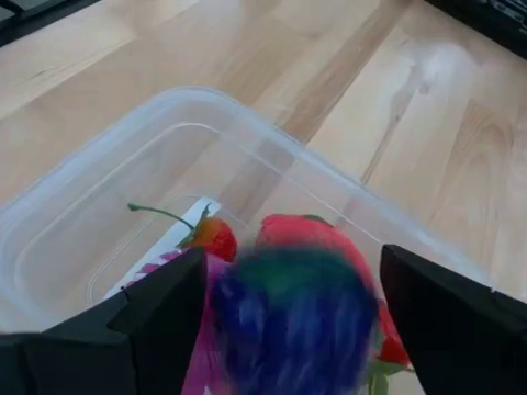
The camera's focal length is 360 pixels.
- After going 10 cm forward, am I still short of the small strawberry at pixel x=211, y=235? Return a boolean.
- False
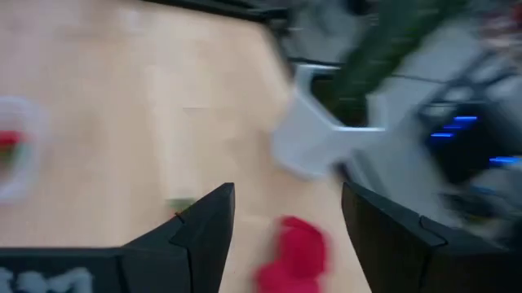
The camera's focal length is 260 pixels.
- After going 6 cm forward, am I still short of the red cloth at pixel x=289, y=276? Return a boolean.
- True
